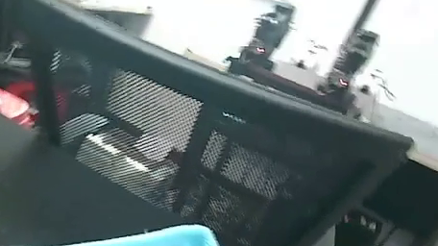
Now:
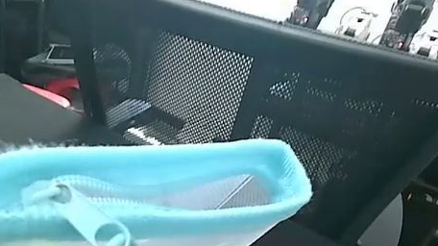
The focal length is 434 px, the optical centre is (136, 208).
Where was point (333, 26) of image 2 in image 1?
[287, 57]
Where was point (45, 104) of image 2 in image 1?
[1, 121]
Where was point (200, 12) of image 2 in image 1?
[154, 54]
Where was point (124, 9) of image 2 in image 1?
[83, 40]
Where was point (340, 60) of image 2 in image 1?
[277, 113]
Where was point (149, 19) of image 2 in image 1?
[107, 53]
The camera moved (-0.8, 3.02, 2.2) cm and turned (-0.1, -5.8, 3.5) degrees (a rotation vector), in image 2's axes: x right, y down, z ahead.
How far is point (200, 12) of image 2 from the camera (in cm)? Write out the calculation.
Same point in image 1: (154, 54)
Lens distortion: small
Corrected for the turn = (154, 54) rotated by (0.1, 5.8, -3.5) degrees = (189, 50)
Shift in y = 50 - 12 = 38 px
Pixels from centre = 50 - 208 = -158 px
Depth = (focal length · move down - pixels from centre · move ahead) / shift = (434 · 3.02 - (-158) · 2.2) / 38 = (1310.68 - (-347.6)) / 38 = 1658.28 / 38 = 43.6 cm
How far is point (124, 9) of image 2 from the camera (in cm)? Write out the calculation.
Same point in image 1: (83, 40)
Lens distortion: small
Corrected for the turn = (83, 40) rotated by (0.1, 5.8, -3.5) degrees = (117, 43)
Shift in y = 43 - 9 = 34 px
Pixels from centre = 43 - 208 = -165 px
Depth = (focal length · move down - pixels from centre · move ahead) / shift = (434 · 3.02 - (-165) · 2.2) / 34 = (1310.68 - (-363)) / 34 = 1673.68 / 34 = 49.2 cm
